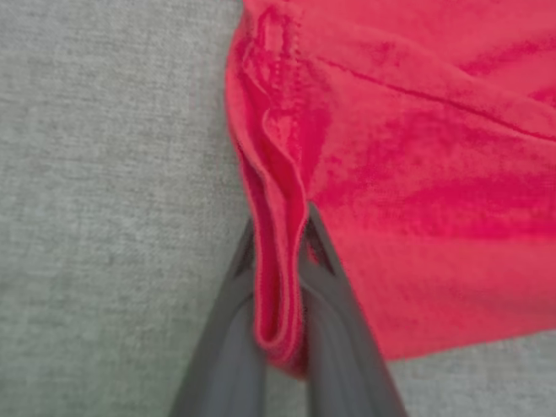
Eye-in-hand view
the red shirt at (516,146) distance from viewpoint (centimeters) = 12
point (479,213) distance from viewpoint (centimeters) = 12
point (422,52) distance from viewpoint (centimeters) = 12
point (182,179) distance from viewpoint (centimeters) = 11
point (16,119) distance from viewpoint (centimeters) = 11
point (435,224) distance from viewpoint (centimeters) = 11
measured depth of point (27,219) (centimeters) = 10
